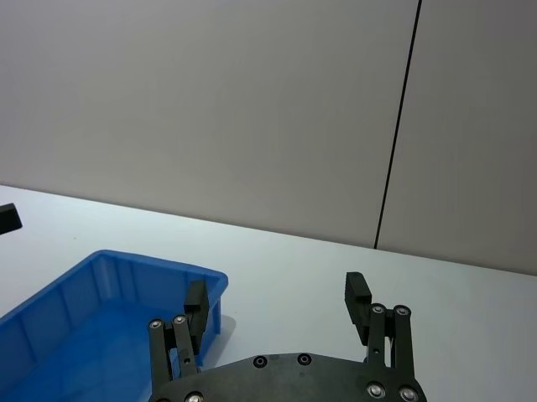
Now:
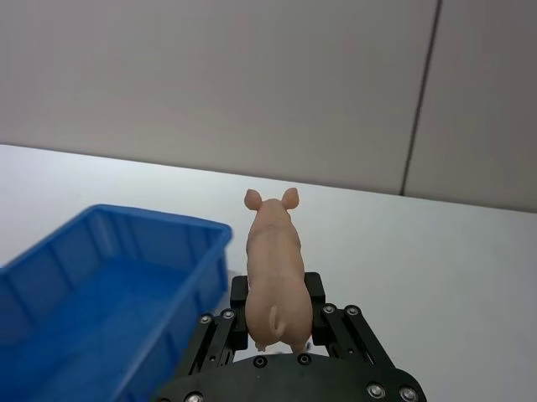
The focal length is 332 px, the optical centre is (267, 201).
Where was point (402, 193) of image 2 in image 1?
[375, 246]
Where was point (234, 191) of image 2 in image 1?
[224, 240]
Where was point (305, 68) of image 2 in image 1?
[293, 135]
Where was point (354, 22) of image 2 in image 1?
[335, 102]
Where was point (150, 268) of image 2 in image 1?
[147, 311]
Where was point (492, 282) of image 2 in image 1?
[453, 329]
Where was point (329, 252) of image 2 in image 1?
[311, 299]
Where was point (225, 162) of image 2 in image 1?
[216, 212]
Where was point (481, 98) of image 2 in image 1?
[439, 169]
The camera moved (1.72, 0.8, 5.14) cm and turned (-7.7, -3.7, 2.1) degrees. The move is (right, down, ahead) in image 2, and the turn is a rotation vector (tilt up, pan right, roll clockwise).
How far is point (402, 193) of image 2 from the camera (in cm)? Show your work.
Match in image 1: (375, 246)
Lens distortion: small
With the camera's turn undone = (375, 246) rotated by (7.7, 3.7, -2.1) degrees = (399, 197)
Shift in y = 197 - 193 = 4 px, too small to triangulate
Depth by eye ~ 51.0 cm
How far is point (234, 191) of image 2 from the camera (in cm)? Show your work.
Match in image 1: (224, 240)
Lens distortion: small
With the camera's turn undone = (224, 240) rotated by (7.7, 3.7, -2.1) degrees = (247, 196)
Shift in x = 247 - 234 = 13 px
Pixels from centre = 247 - 267 = -20 px
Depth = (focal length * move right - pixels from centre * move ahead) / shift = (332 * 1.72 - (-20) * 5.14) / 13 = (571.04 - (-102.8)) / 13 = 673.84 / 13 = 51.8 cm
